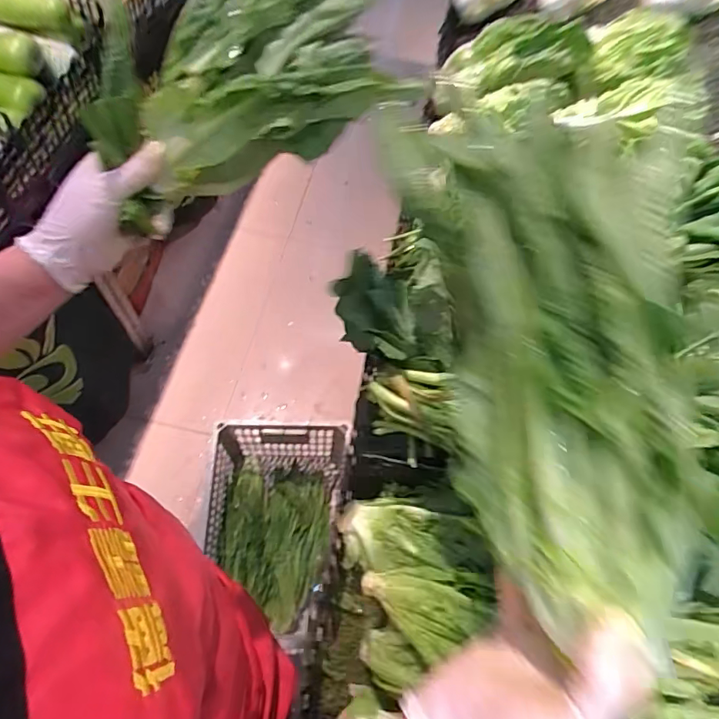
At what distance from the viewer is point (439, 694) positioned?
0.283m

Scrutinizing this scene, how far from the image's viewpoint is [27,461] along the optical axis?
25.3cm

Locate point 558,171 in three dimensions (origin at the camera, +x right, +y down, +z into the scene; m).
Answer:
(0.114, -0.108, 0.280)

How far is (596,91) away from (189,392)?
122.9 centimetres

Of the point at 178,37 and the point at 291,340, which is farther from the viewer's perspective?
the point at 291,340

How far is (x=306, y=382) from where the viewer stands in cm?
150.1

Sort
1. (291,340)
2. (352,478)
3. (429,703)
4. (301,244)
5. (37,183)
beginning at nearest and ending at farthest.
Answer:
1. (429,703)
2. (352,478)
3. (37,183)
4. (291,340)
5. (301,244)

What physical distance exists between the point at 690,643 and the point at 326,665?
37.9 cm

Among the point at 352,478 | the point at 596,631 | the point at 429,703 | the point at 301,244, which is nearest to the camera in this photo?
the point at 596,631

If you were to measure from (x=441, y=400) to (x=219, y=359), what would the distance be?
43.51 inches

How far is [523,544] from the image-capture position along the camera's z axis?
0.270m

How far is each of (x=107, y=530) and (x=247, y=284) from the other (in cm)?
142.7

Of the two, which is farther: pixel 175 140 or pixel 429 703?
pixel 175 140

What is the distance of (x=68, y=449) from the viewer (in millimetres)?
301

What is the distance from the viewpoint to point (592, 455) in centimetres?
26.6

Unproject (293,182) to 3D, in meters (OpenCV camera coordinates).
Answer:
(-0.226, -0.604, 1.626)

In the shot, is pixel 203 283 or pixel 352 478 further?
pixel 203 283

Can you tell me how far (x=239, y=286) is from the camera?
1.627m

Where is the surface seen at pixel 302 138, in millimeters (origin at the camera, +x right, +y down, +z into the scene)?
(-53, -202, 435)

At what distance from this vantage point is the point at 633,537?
25.5 centimetres

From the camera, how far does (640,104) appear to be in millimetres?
816

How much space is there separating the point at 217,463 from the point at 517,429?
101.7 centimetres

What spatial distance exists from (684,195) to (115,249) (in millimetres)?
678
